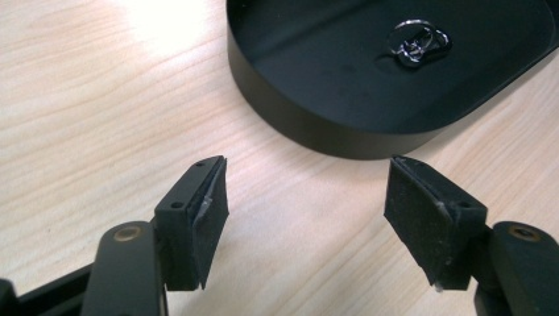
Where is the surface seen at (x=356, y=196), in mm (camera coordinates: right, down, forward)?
(40, 20, 148)

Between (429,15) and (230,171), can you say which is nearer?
(230,171)

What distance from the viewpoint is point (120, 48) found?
0.164 metres

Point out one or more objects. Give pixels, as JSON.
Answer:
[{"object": "rings", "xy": [417, 41]}]

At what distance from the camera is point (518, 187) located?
0.547ft

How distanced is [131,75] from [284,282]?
0.135m

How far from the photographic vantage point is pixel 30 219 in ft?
0.395

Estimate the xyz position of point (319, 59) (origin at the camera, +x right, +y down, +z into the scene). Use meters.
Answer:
(0.025, -0.062, 0.181)

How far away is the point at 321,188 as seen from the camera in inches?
5.79

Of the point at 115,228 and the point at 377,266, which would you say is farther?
the point at 377,266

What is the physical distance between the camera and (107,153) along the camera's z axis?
0.137 meters

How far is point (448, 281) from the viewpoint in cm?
7.2

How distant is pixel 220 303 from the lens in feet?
0.390

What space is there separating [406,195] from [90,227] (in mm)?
127

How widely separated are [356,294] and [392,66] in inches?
5.60

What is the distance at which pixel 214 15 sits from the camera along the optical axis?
0.610 ft

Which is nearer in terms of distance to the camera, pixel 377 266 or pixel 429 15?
pixel 377 266

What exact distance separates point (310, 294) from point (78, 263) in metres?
0.098
